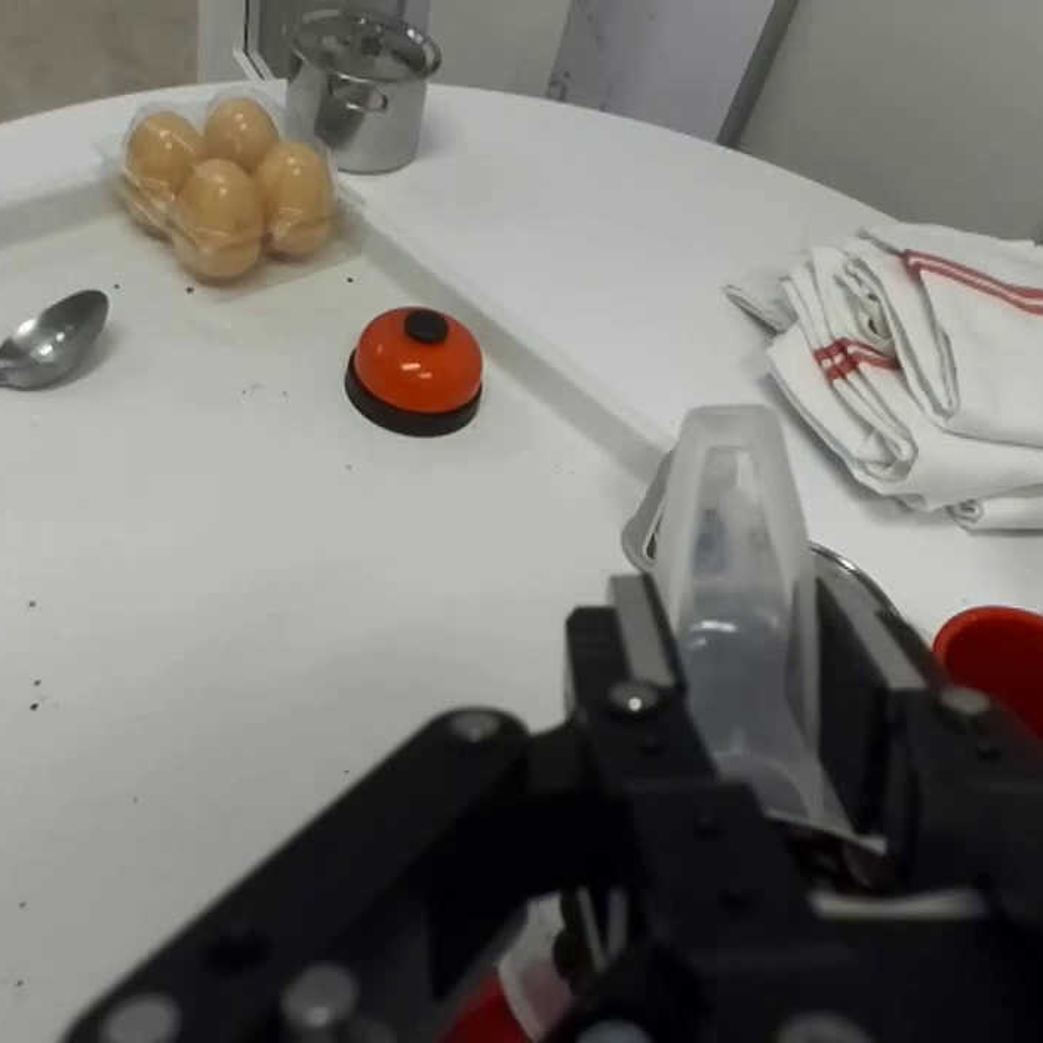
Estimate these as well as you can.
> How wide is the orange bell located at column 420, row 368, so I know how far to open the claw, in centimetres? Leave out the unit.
6.5
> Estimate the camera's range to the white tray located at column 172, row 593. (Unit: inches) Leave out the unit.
17.8
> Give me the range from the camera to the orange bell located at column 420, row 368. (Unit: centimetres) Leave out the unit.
52.3
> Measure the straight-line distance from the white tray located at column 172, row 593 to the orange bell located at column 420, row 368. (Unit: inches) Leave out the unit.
6.2
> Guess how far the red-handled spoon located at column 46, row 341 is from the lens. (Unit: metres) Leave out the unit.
0.502
